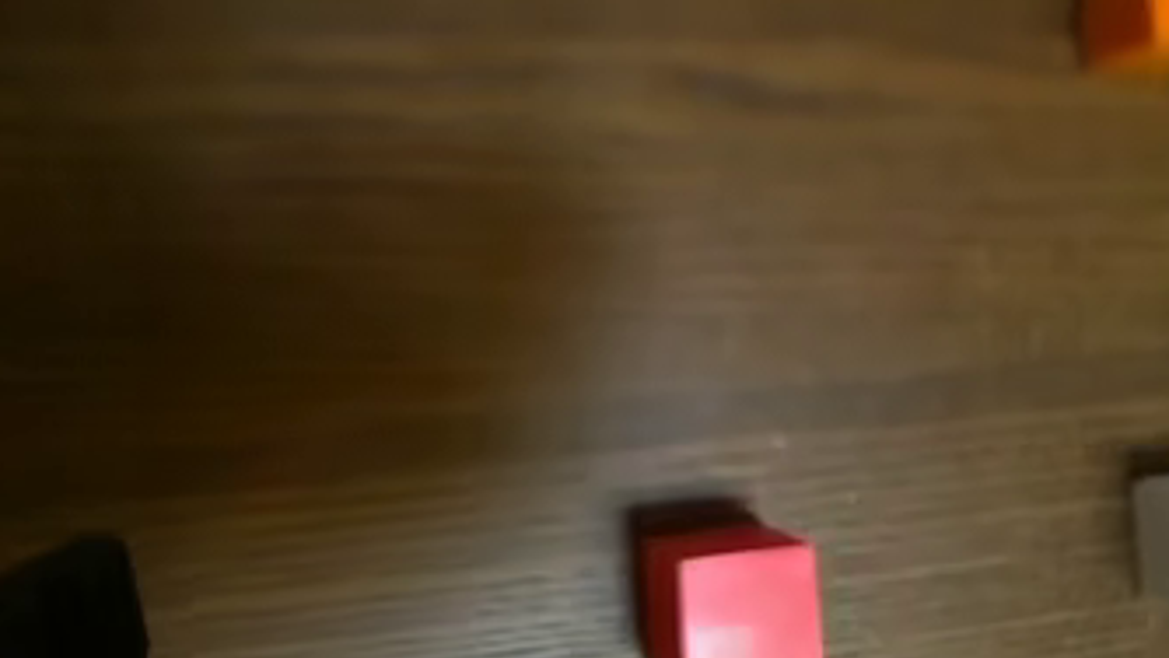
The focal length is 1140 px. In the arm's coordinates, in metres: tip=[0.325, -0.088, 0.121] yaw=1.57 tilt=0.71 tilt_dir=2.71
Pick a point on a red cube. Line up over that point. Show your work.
Red cube: at (733, 579)
Spot straight below the gripper: (486, 482)
Error right in the picture ≈ 0.043 m
Error up in the picture ≈ -0.014 m
Picture right, in the arm's axes = (cos(yaw), sin(yaw)) = (cos(1.57), sin(1.57)) = (0.001, 1.000)
Picture up, in the arm's axes = (-sin(yaw), cos(yaw)) = (-1.000, 0.001)
Move = error right × picture right + error up × picture up = 0.043 × (0.001, 1.000) + (-0.014) × (-1.000, 0.001) = (0.014, 0.043) m
Target = tip + move = (0.325, -0.088) + (0.014, 0.043) = (0.339, -0.045) m
Length of the move = √(0.014² + 0.043²) = 0.045 m
Lined up already (within 0.02 m)? 0.045 ≥ 0.02, so no
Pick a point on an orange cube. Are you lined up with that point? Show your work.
Orange cube: at (1167, 1)
Spot straight below the gripper: (486, 482)
Error right in the picture ≈ 0.141 m
Error up in the picture ≈ 0.106 m
Picture right, in the arm's axes = (cos(yaw), sin(yaw)) = (cos(1.57), sin(1.57)) = (0.001, 1.000)
Picture up, in the arm's axes = (-sin(yaw), cos(yaw)) = (-1.000, 0.001)
Move = error right × picture right + error up × picture up = 0.141 × (0.001, 1.000) + 0.106 × (-1.000, 0.001) = (-0.106, 0.141) m
Target = tip + move = (0.325, -0.088) + (-0.106, 0.141) = (0.219, 0.053) m
Length of the move = √((-0.106)² + 0.141²) = 0.176 m
Lined up (within 0.02 m)? 0.176 ≥ 0.02, so no
